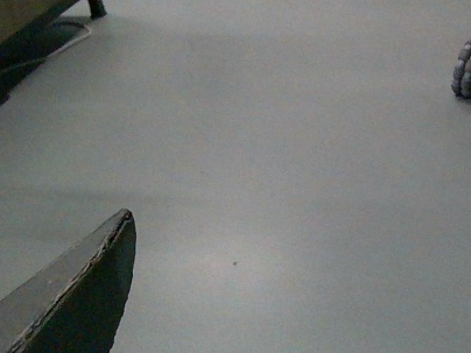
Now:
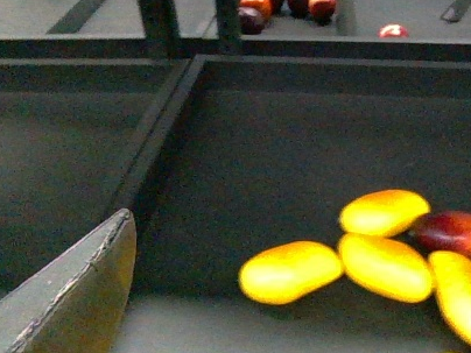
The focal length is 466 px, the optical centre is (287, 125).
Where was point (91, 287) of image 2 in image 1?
on the gripper
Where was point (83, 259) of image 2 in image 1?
on the gripper
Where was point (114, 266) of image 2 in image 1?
on the gripper
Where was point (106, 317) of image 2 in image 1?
on the gripper
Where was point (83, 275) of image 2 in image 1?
on the gripper
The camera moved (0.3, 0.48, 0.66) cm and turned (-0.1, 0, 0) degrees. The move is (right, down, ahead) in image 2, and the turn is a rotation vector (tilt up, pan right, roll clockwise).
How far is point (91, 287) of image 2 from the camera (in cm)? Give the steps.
In image 1: it moves with the camera, so can't triangulate
Depth by eye ≈ 8.0 cm
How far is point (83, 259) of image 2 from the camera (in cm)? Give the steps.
In image 1: it moves with the camera, so can't triangulate
Depth by eye ≈ 8.0 cm
